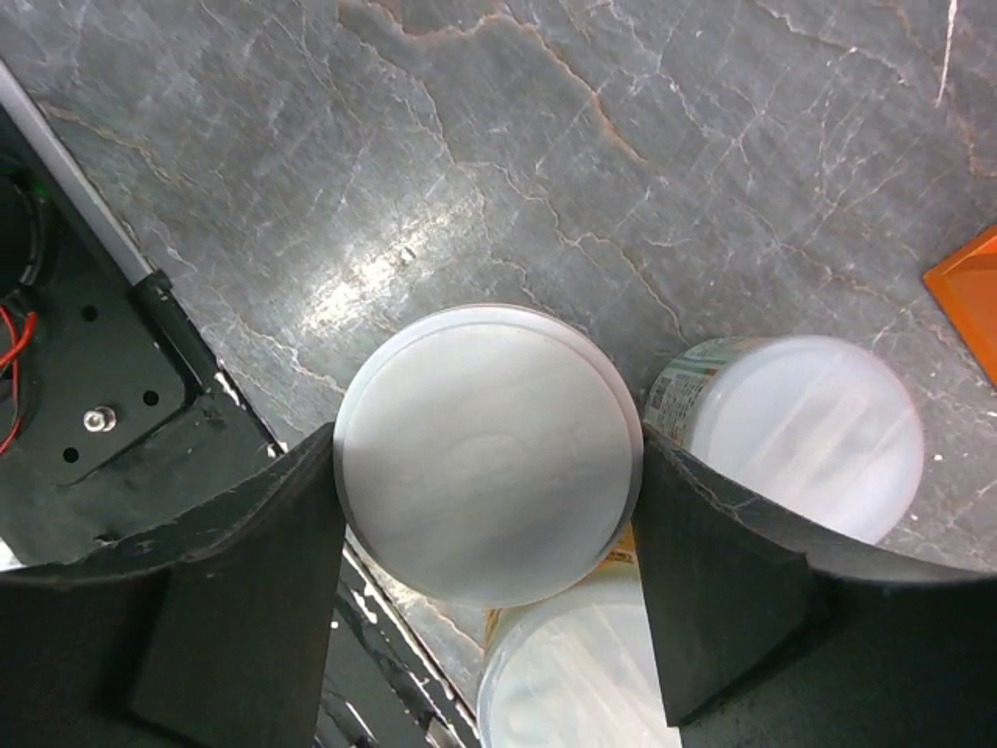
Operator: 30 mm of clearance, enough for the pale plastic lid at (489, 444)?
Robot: No.
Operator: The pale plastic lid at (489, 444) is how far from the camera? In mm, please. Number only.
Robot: 129
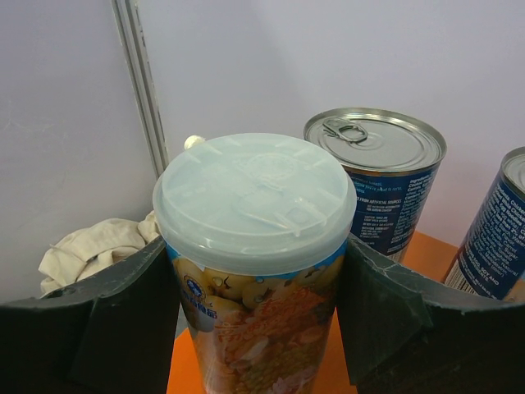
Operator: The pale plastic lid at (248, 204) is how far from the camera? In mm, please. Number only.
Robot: 94
